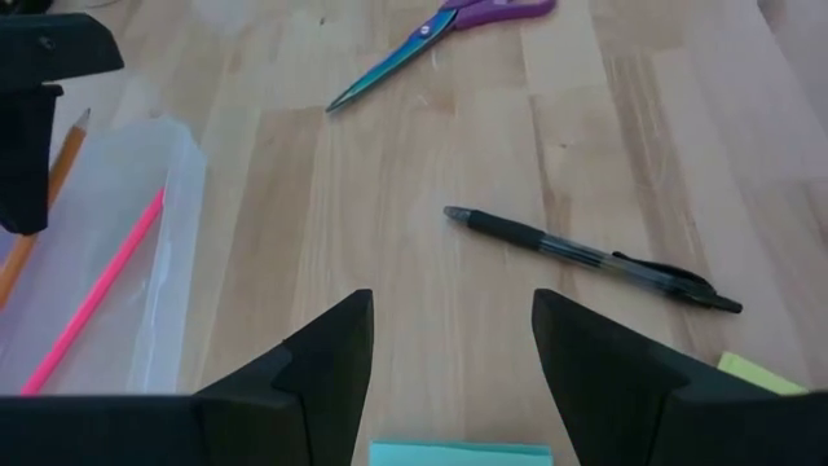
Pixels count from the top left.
[INFO] claw tip to the pink pencil distance (centimeters): 25.1
[INFO] the black pen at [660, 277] side relative to gripper (left/right): right
[INFO] the black pen forward distance from tips along the approach axis (centimeters): 7.4
